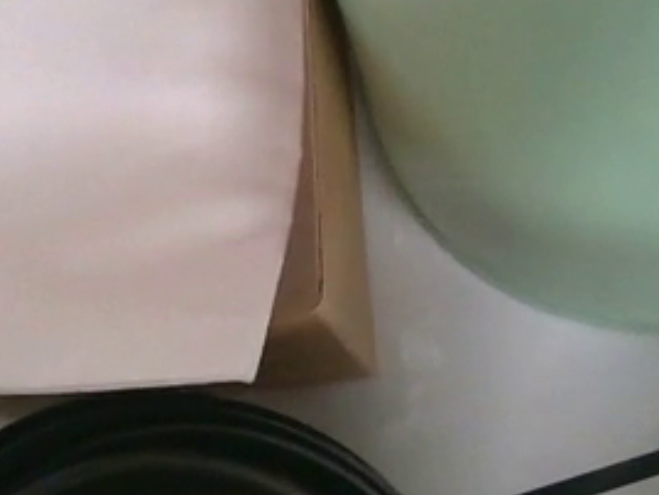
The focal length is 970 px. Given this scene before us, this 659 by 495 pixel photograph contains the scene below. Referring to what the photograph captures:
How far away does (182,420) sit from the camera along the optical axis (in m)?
0.122

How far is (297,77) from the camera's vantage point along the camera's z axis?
0.144m

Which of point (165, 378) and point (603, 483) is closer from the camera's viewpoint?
point (165, 378)

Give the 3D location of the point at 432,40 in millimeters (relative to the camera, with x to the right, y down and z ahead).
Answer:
(10, -20, 100)

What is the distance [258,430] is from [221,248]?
0.075 feet

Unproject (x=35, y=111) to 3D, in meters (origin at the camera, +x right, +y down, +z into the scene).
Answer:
(-0.043, -0.019, 0.147)

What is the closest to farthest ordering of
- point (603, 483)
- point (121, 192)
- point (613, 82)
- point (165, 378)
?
point (613, 82)
point (165, 378)
point (121, 192)
point (603, 483)

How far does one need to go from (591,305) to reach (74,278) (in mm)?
80

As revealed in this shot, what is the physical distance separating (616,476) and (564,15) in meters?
0.100

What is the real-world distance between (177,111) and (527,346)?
0.229ft

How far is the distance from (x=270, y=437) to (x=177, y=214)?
3.1 cm

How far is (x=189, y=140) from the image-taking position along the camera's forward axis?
140 millimetres

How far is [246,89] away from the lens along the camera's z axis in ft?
0.472

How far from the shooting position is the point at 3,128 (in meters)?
0.146

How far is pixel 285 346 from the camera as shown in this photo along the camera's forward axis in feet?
0.427

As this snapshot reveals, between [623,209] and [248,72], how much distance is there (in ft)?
0.198

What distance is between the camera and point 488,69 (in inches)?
3.78

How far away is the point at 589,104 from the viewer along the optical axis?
9.0 cm

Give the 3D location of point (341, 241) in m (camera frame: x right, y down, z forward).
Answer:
(0.002, -0.001, 0.139)

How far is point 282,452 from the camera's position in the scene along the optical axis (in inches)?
4.61

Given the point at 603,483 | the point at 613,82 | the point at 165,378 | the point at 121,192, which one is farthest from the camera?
the point at 603,483

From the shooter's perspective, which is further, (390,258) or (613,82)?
(390,258)

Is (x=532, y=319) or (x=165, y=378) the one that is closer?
(x=165, y=378)
